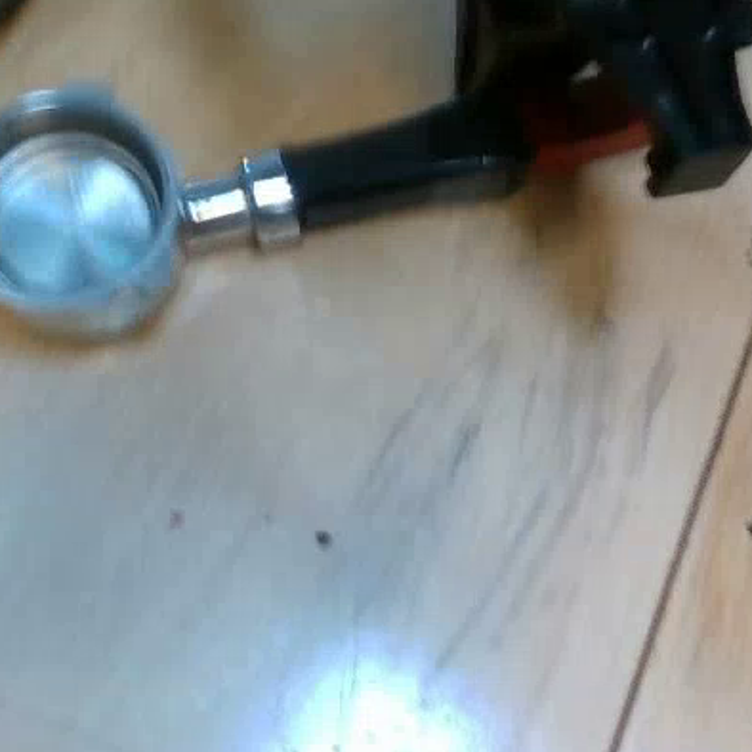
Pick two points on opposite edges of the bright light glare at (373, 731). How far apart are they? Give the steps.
Actual size: about 4.9 cm
Edges: (283, 731), (481, 731)
Apparent size = 481 - 283 = 198 px
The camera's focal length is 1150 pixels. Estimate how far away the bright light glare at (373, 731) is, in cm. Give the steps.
Distance from the camera = focal length * actual size / apparent size = 1150 * 4.9 / 198 = 28.5 cm
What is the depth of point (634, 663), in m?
0.295
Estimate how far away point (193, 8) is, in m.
0.372
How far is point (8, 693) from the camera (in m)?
0.279
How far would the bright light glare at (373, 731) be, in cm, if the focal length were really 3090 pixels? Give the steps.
Distance from the camera = focal length * actual size / apparent size = 3090 * 4.9 / 198 = 76.5 cm
